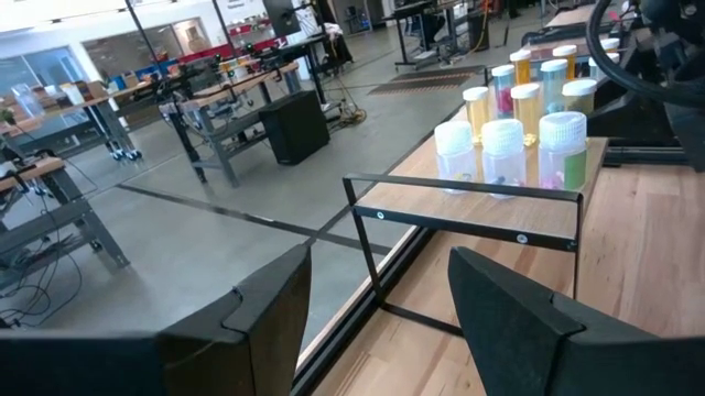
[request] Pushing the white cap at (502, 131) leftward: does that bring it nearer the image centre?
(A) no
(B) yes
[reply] (B) yes
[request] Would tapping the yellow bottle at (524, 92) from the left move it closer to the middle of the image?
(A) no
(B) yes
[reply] (A) no
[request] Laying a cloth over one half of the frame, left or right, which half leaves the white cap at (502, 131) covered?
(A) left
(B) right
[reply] (B) right
